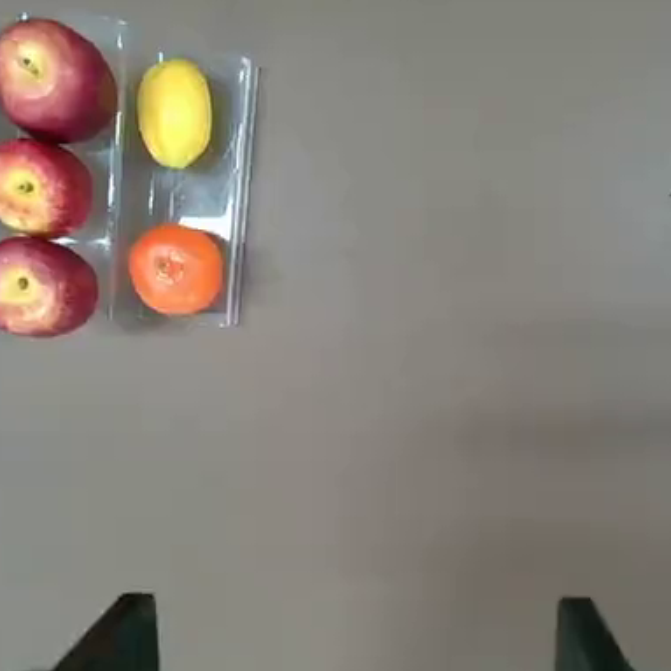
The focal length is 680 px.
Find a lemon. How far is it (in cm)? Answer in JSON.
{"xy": [174, 95], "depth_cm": 52.6}
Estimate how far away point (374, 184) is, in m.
0.616
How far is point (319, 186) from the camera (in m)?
0.615
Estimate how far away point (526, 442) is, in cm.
65.8
